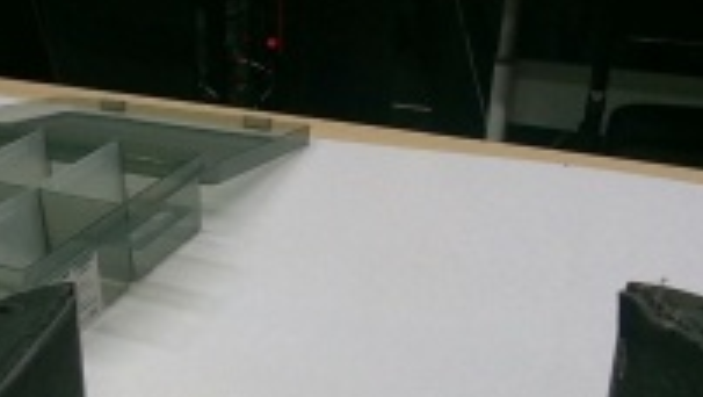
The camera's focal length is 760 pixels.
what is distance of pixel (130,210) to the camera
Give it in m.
0.310

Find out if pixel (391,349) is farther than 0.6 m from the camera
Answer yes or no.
no

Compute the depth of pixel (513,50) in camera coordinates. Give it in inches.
68.8

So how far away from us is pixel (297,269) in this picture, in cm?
34.4

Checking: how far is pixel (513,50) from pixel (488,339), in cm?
152.8

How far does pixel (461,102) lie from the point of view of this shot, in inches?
79.8

